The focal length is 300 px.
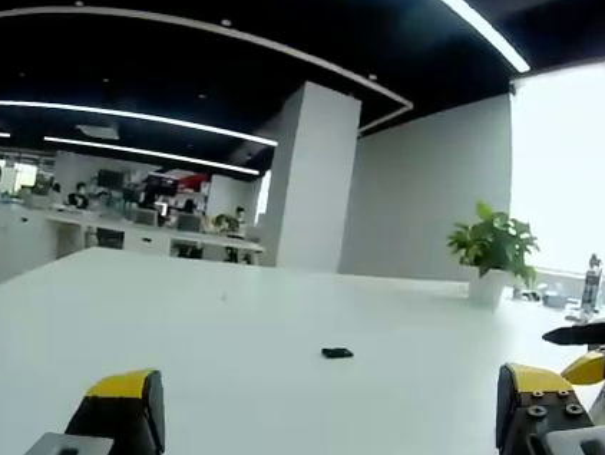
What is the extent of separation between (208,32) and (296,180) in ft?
5.875

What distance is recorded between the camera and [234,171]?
5.686m

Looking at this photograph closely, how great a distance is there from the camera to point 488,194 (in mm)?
2328

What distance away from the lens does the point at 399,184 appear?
3446mm

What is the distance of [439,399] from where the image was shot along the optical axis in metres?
0.268

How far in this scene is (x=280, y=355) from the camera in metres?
0.368

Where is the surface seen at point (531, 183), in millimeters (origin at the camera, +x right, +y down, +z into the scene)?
(1925, -389, 2020)

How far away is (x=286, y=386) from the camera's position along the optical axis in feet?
0.937

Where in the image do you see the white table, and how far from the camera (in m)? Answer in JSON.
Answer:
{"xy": [208, 330], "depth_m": 0.411}

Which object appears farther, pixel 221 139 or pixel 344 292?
pixel 221 139

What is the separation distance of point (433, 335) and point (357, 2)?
239.6 cm

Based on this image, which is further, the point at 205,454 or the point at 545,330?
the point at 545,330

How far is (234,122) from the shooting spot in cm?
462.5

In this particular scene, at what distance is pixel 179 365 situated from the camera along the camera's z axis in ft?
0.942

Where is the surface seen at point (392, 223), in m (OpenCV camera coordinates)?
(1.053, -0.052, 3.469)

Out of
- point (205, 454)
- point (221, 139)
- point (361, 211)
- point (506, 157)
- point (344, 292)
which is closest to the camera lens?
point (205, 454)

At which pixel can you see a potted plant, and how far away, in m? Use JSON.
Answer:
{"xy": [495, 251], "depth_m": 0.903}

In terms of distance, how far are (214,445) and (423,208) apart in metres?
3.179

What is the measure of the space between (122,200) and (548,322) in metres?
6.016
